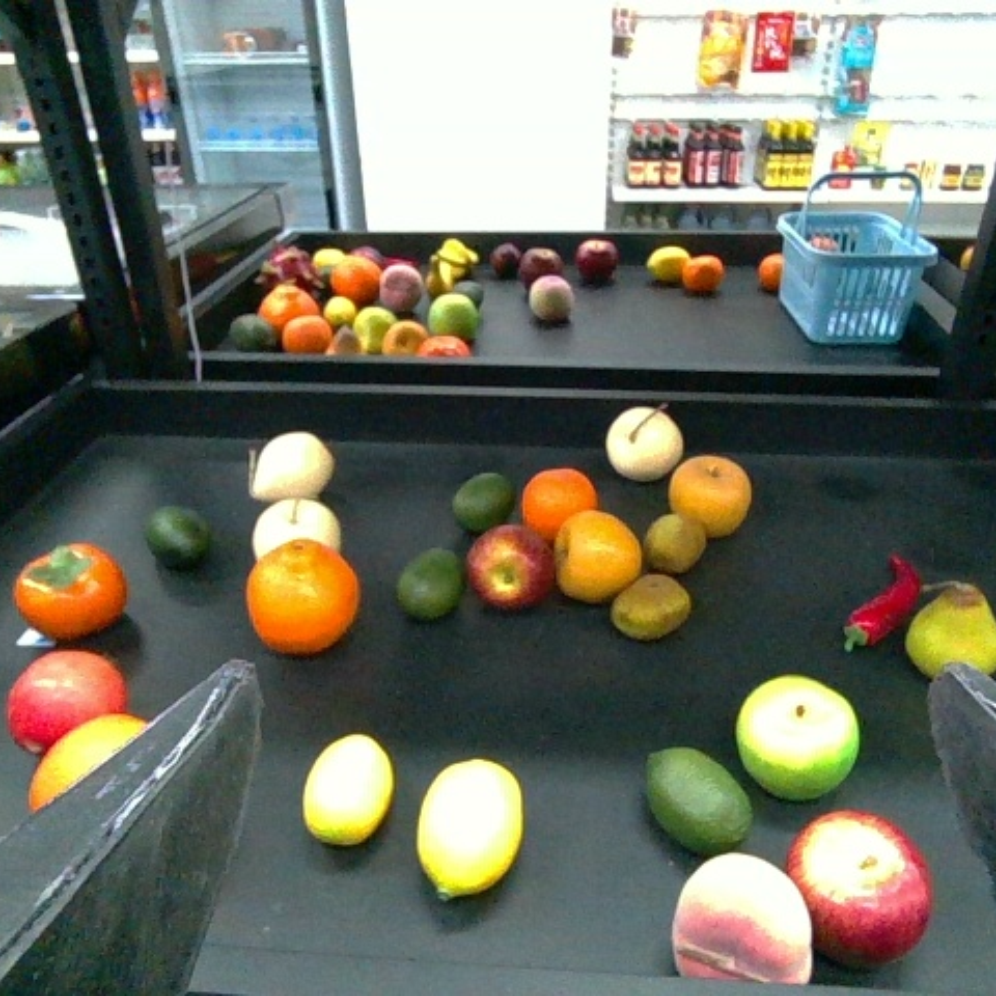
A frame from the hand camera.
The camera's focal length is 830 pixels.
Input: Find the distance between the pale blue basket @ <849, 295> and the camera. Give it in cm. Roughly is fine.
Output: 123 cm or so.
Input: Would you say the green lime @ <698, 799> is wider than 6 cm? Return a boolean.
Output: true
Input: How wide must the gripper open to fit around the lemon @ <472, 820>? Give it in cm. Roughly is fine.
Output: The lemon @ <472, 820>: about 7 cm.
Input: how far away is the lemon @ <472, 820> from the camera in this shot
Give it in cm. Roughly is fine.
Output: Its depth is about 52 cm.
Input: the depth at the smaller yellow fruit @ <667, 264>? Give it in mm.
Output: 1502 mm.
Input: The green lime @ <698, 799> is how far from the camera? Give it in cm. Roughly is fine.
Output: Estimated at 54 cm.
